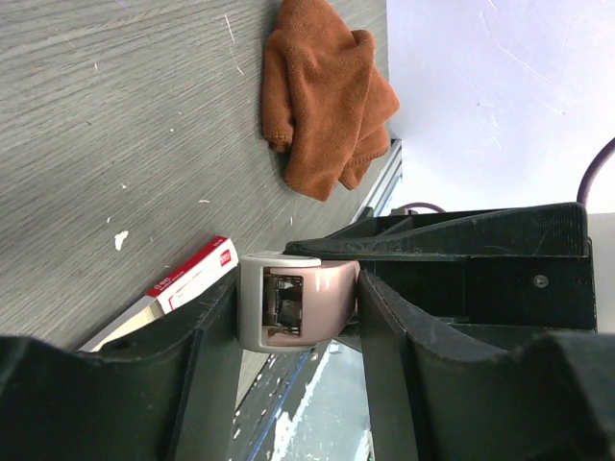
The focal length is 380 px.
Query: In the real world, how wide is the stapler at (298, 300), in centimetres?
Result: 2.8 centimetres
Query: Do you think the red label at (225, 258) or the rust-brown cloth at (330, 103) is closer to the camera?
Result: The red label
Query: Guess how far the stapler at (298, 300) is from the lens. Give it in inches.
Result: 4.5 inches
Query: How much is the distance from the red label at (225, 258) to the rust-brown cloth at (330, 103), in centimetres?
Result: 15.1 centimetres
